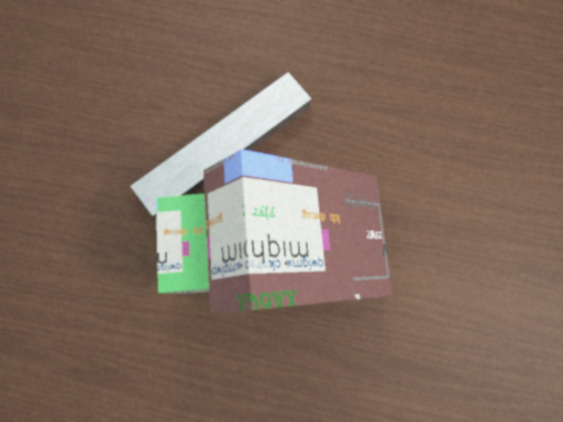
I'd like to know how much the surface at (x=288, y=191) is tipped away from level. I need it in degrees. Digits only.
40
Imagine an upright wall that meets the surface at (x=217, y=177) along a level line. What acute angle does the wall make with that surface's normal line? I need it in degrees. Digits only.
50
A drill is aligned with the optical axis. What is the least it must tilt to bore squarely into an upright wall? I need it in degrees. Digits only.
78
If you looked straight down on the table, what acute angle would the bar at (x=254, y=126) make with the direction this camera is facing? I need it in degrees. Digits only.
51
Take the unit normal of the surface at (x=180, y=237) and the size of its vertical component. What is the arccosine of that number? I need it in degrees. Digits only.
0
